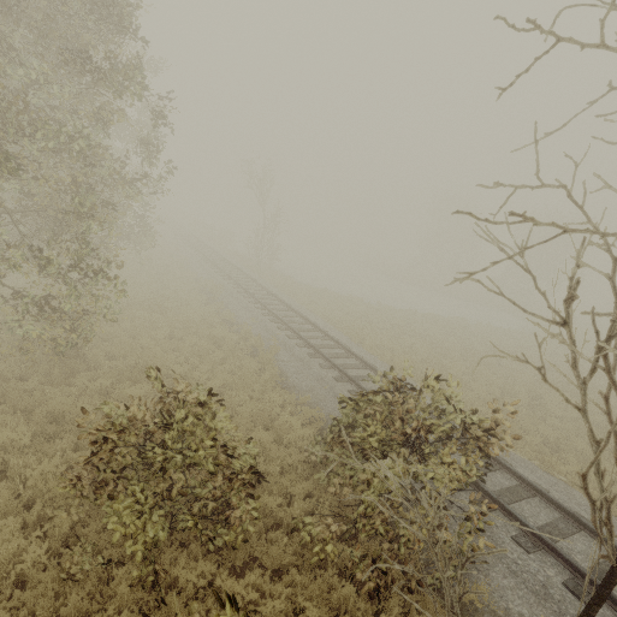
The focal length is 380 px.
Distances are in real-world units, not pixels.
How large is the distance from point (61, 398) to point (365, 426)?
23.8ft

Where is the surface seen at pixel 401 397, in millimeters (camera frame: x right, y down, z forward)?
(1510, 1462, 6152)

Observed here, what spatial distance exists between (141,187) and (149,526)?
69.9ft

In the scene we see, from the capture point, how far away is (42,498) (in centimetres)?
675

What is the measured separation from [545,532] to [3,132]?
12.6m

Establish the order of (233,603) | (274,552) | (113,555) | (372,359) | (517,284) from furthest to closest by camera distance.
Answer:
(517,284), (372,359), (274,552), (113,555), (233,603)

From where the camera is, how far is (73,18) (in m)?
7.93

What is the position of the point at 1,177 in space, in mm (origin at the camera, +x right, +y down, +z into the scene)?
(-6569, -2774, 8572)

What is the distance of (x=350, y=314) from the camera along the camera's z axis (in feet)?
77.1

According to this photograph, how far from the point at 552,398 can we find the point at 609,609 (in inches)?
449

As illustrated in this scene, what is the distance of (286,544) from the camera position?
22.3 feet

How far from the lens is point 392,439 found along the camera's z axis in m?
6.27

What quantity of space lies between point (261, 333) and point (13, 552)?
11605 mm

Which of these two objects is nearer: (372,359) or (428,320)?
(372,359)

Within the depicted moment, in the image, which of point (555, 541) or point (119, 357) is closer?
point (555, 541)

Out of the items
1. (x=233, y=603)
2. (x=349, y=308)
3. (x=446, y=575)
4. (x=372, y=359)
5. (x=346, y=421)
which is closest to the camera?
(x=233, y=603)

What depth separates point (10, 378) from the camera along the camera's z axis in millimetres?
9686

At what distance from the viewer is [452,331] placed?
984 inches

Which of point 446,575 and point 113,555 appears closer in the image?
point 446,575

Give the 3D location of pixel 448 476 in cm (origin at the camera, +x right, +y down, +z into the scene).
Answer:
(217, 263, 577)
